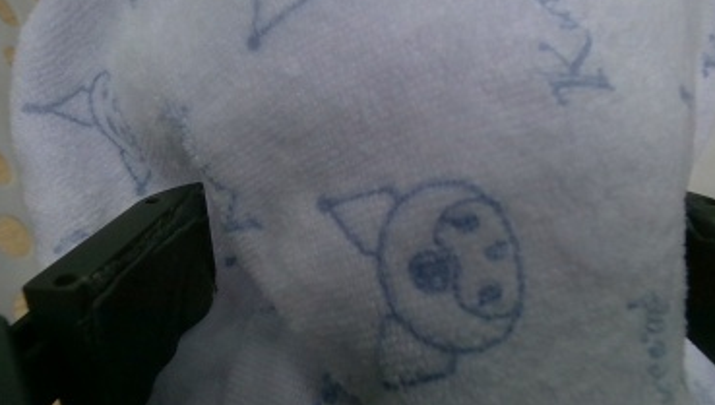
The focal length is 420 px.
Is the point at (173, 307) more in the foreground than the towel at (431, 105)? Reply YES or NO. NO.
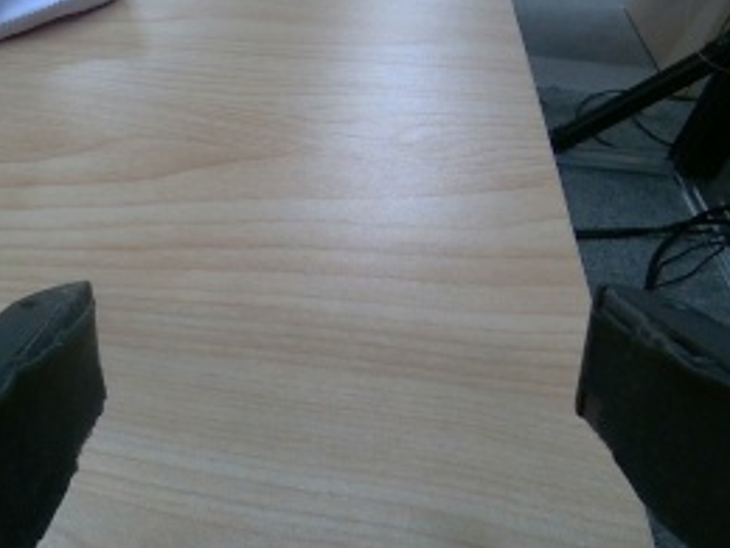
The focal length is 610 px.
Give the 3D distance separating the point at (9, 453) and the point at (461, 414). Roughly 10.0 centimeters.
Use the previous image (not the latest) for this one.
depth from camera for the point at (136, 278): Roughly 6.5 centimeters.
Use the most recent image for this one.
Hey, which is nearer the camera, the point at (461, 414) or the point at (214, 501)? The point at (214, 501).
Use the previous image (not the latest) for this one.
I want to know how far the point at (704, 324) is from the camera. Roughly 7.2 centimeters.
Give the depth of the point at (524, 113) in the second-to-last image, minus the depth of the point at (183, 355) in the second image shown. -9.2 centimeters.
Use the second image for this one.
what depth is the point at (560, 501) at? Roughly 12.9 centimeters.
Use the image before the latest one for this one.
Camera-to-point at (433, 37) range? Roughly 5.1 centimeters.
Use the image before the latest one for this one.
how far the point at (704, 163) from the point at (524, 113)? Roughly 12.4 centimeters.
